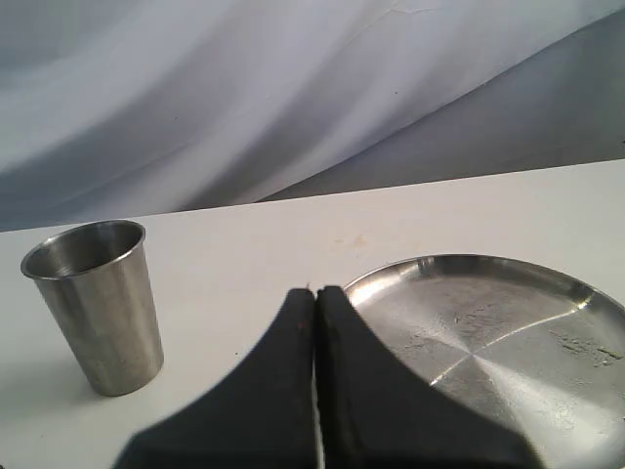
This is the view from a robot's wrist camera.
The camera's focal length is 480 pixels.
A ruler laid along the steel cup would read about 13.5 centimetres.
Between the plate and the steel cup, the one more in the foreground is the steel cup.
